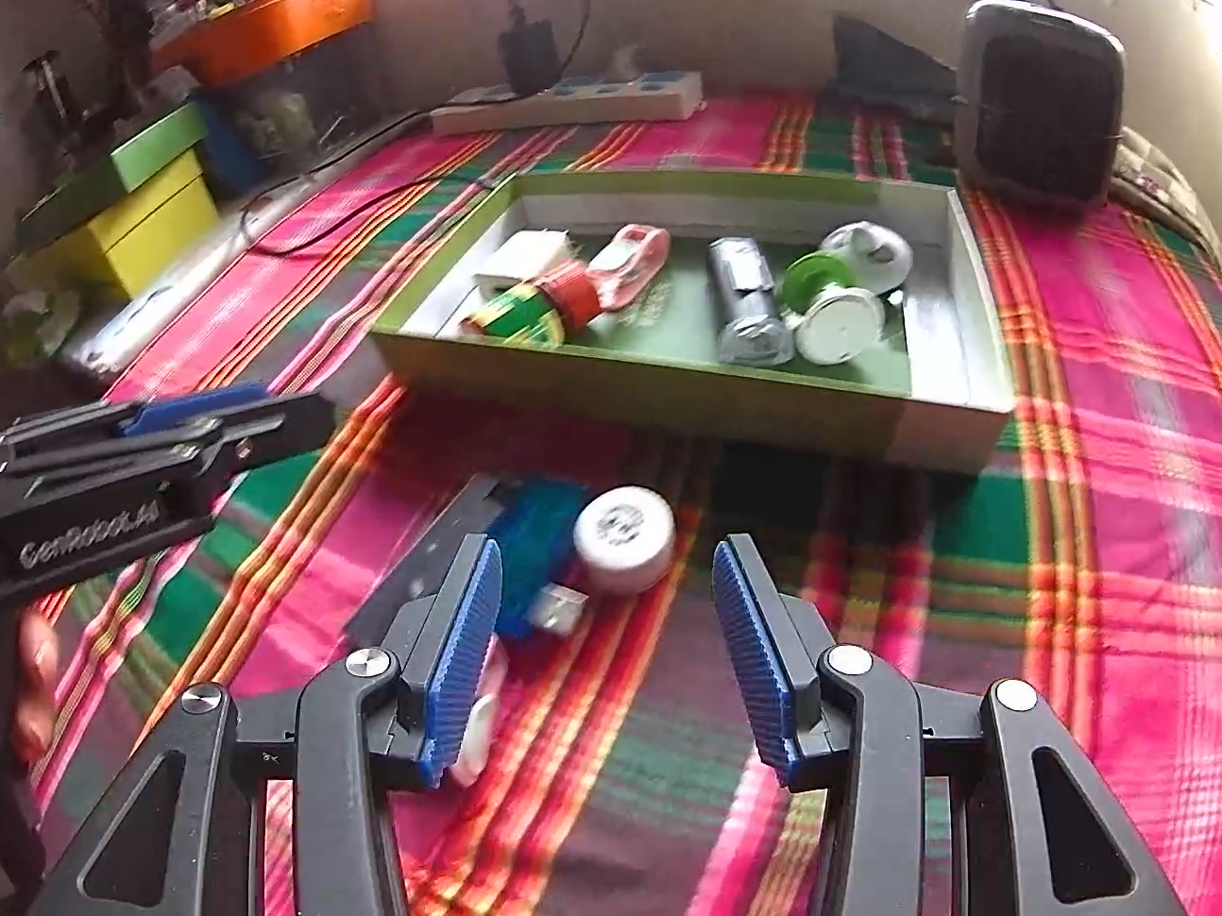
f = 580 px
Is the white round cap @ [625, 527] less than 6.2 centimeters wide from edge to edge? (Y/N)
Y
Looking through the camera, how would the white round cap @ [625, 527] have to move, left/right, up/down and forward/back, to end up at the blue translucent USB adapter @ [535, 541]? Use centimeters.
2.7 centimeters left, then 0.7 centimeters down, then 0.9 centimeters forward
